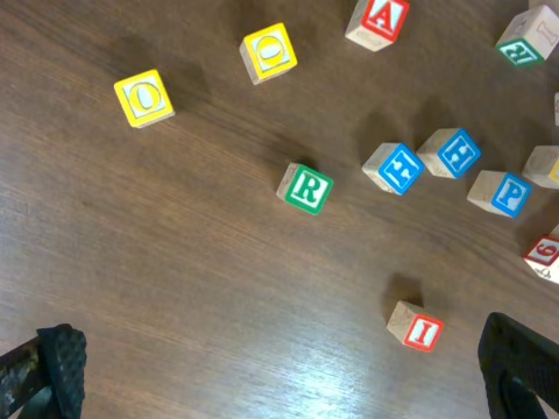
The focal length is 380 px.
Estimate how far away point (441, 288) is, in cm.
35.8
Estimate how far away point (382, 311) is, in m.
0.351
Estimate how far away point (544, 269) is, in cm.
34.9
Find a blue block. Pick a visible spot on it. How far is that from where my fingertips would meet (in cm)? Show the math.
Where the fingertips would meet: at (266, 343), depth ≈ 9.5 cm
Blue block: at (401, 170), depth ≈ 29.7 cm
Ahead = object depth − fingertip depth = 29.7 − 9.5 = 20.2 cm
Right of the fingertips ≈ 10.4 cm
Down from the fingertips ≈ -6.5 cm
Total distance = √(ahead² + right² + down²) = √(20.2² + 10.4² + (-6.5)²) = 23.6 cm
